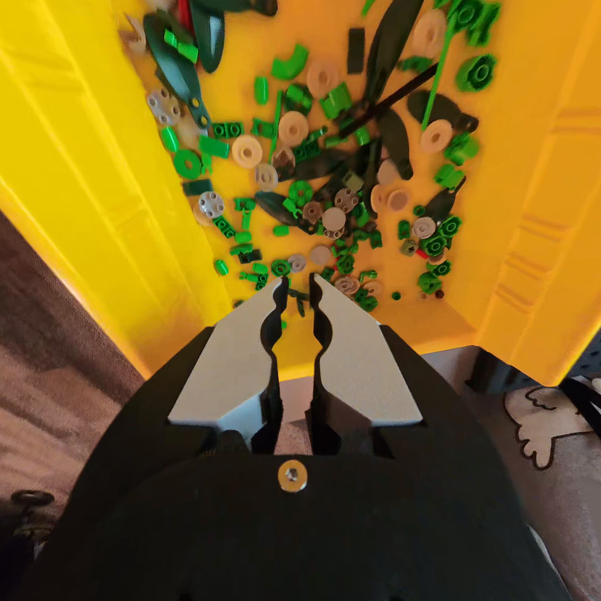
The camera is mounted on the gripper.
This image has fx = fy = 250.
the yellow bin at (x=97, y=182) z distance from camera ... 3.7 inches
which farther pixel (x=30, y=431) or pixel (x=15, y=383) ... pixel (x=30, y=431)
estimated depth of pixel (x=234, y=57) ... 5.0 inches
